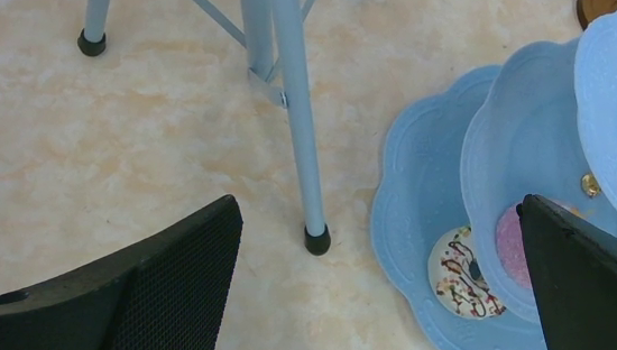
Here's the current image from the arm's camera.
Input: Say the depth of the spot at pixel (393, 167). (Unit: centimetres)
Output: 39.1 centimeters
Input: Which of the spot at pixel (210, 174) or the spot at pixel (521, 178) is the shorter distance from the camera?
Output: The spot at pixel (521, 178)
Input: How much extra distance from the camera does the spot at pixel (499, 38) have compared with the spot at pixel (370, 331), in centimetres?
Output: 8.0 centimeters
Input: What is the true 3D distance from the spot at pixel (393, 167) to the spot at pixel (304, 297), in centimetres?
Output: 12.2 centimeters
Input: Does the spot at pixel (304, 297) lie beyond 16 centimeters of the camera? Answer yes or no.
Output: Yes
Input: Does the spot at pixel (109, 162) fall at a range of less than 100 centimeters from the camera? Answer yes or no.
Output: Yes
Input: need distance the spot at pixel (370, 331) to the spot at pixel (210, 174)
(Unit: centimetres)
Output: 17.3 centimeters
